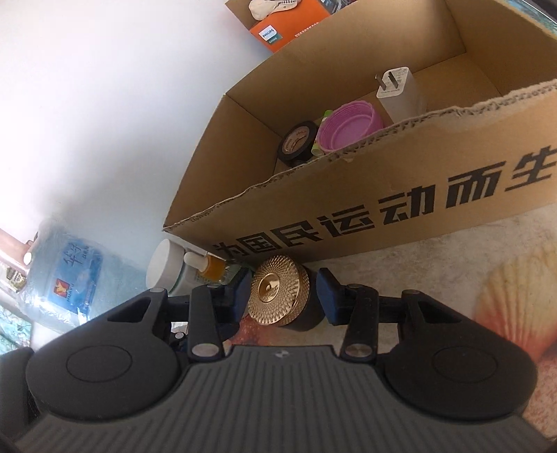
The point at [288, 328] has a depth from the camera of 19.4 cm.
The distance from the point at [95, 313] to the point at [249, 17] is 145.0 cm.
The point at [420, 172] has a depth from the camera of 10.8 cm.
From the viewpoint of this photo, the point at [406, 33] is 20.7 cm away.
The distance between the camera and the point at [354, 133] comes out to 26.5 cm.
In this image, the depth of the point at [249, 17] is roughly 108.1 cm.
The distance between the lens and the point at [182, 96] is 93.7 cm.
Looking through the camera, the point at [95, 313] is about 47.2 cm away.
